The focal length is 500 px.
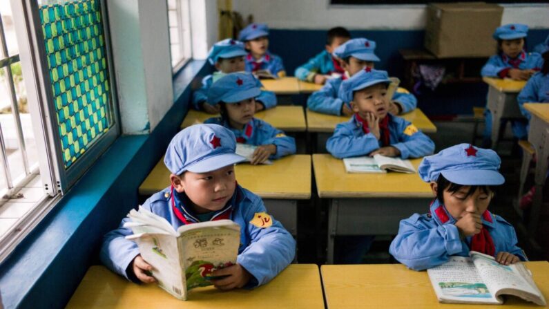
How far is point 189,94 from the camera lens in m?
3.65

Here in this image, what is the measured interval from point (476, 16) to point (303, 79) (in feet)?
6.87

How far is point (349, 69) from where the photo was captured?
3910 mm

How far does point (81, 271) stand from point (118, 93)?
1.03m

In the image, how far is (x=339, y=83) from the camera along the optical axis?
390 centimetres

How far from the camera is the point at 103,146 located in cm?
226

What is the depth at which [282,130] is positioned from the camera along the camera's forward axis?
3295mm

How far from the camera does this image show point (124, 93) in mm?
2441

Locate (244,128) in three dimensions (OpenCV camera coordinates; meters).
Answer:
(-0.17, -0.15, 2.86)

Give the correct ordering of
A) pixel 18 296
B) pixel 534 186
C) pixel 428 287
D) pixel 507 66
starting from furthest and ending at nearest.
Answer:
1. pixel 507 66
2. pixel 534 186
3. pixel 428 287
4. pixel 18 296

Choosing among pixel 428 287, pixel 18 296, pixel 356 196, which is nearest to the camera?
pixel 18 296

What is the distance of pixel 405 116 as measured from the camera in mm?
3539

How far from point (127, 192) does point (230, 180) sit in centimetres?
66

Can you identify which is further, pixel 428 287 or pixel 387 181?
pixel 387 181

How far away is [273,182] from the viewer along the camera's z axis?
241 cm

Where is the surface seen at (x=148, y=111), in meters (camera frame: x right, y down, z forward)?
(-0.63, -0.21, 2.49)

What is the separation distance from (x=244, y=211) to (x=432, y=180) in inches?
27.5

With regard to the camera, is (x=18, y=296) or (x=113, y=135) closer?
(x=18, y=296)

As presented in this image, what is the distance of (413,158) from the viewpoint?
8.91 feet

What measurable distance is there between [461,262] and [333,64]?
3.32m

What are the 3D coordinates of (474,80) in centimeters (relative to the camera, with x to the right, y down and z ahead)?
(224, -83, 559)

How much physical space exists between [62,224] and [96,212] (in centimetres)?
17

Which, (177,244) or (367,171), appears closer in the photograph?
(177,244)
